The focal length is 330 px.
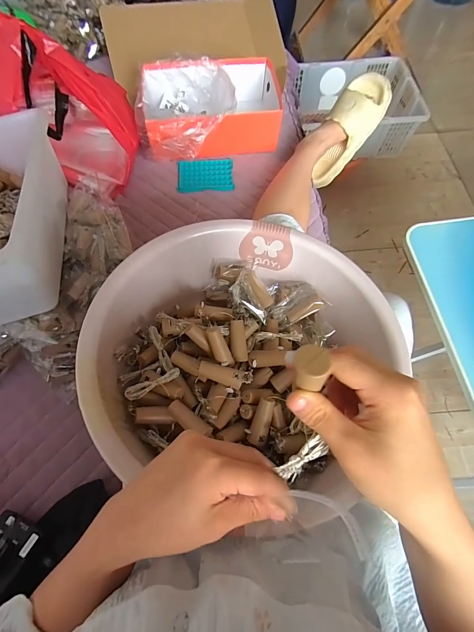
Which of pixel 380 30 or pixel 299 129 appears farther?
pixel 380 30

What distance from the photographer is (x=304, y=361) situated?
0.607 feet

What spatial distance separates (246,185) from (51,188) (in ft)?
1.296

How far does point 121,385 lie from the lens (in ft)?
1.171

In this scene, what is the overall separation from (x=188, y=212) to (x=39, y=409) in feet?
1.557

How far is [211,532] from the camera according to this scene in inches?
7.59

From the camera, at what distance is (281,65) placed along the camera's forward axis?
0.817 metres

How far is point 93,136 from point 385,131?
910 millimetres

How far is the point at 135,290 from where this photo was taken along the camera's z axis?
0.372m

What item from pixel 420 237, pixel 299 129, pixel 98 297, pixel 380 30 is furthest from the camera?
pixel 380 30

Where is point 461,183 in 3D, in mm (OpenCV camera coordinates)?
(883, -521, 1328)

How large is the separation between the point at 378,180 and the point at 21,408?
1.397 metres

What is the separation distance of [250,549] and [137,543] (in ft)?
0.338

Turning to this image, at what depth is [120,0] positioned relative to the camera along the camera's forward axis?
0.836 meters

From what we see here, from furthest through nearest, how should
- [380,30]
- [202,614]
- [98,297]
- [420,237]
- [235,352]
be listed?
[380,30], [420,237], [235,352], [98,297], [202,614]

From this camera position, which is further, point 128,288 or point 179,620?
point 128,288

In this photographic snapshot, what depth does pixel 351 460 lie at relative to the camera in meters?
0.183

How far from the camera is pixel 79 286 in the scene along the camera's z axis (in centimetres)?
49.4

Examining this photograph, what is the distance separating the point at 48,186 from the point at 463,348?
2.235 ft

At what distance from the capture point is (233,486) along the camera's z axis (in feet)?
0.630

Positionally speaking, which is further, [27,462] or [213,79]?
[213,79]

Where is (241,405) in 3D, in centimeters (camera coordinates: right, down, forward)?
(0.5, 10.2, 36.6)

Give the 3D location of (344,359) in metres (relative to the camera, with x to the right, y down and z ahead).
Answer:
(0.064, 0.026, 0.193)
